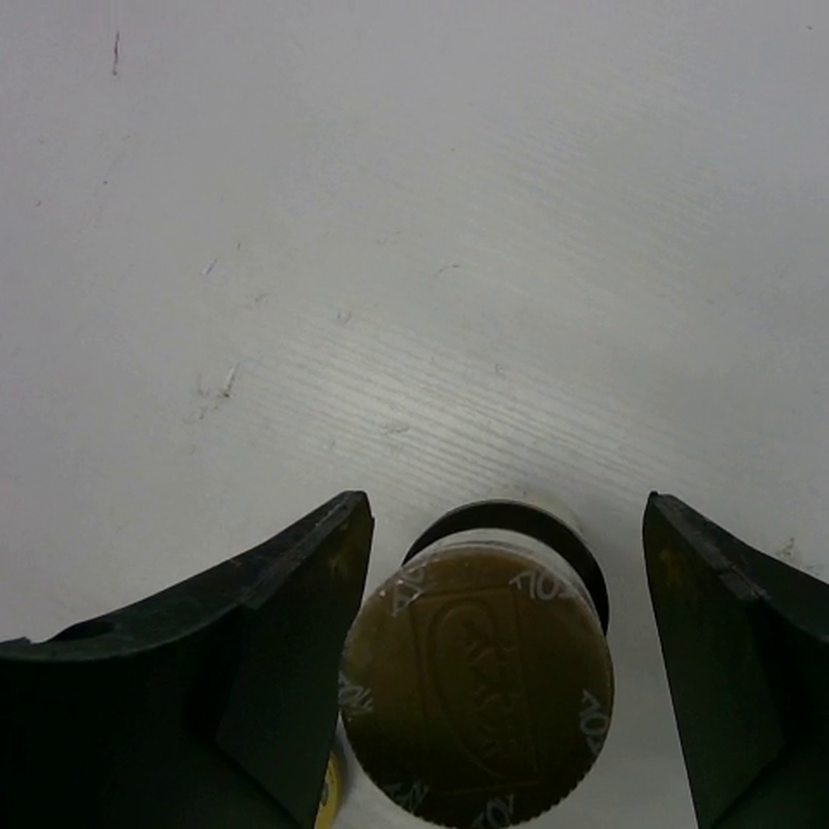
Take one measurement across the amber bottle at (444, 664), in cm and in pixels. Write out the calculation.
Actual size ~ 2.8 cm
Opposite edges: (342, 664), (612, 664)
Apparent size = 612 - 342 = 270 px
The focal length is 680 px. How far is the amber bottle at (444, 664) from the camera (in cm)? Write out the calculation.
Depth = focal length * actual size / apparent size = 680 * 2.8 / 270 = 7.1 cm
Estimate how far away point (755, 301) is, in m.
0.222
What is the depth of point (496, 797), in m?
0.067
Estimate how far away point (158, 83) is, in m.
0.241
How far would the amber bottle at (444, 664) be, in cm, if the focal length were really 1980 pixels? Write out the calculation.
Depth = focal length * actual size / apparent size = 1980 * 2.8 / 270 = 20.5 cm
